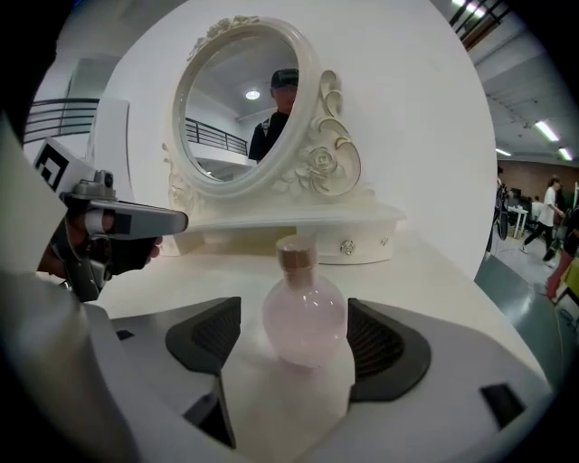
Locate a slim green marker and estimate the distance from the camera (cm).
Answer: no slim green marker in this image
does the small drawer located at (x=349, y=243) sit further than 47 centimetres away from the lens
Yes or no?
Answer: no
